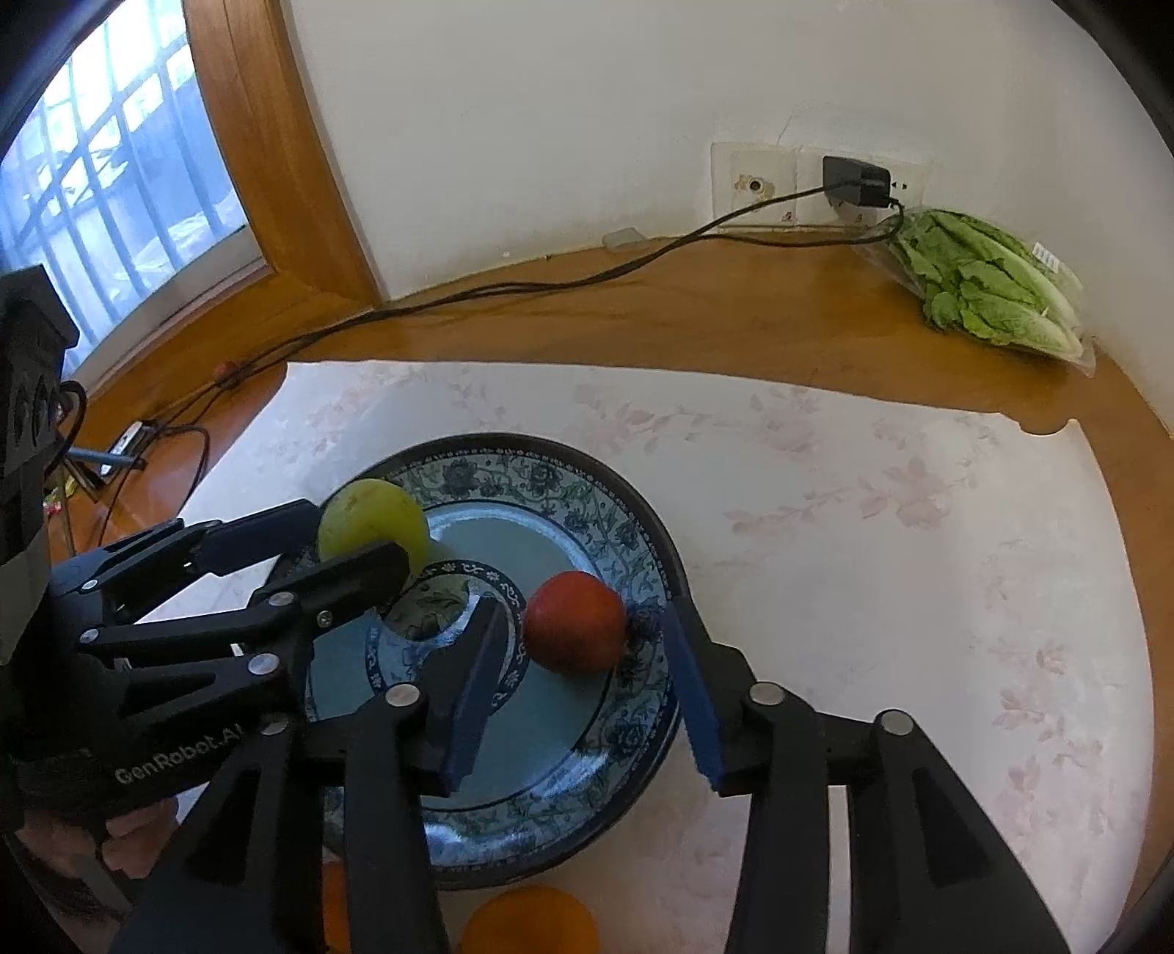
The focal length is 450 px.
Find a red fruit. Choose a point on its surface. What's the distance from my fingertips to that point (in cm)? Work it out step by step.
Where the fingertips would meet: at (593, 621), depth: about 12.9 cm
Red fruit: at (577, 622), depth: about 12.4 cm
Ahead = object depth - fingertip depth = 12.4 - 12.9 = -0.5 cm
Right of the fingertips: about -0.5 cm
Down from the fingertips: about -0.1 cm
Total distance = sqrt(ahead^2 + right^2 + down^2) = sqrt((-0.5)^2 + (-0.5)^2 + (-0.1)^2) = 0.7 cm
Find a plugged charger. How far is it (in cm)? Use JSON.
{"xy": [855, 182], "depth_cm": 27.2}
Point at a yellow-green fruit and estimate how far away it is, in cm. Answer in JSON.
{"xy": [370, 518], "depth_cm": 14.3}
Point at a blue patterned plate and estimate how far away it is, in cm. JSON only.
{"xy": [558, 815], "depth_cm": 10.5}
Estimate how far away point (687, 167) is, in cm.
32.5
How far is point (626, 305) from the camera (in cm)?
30.1
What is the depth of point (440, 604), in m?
0.16
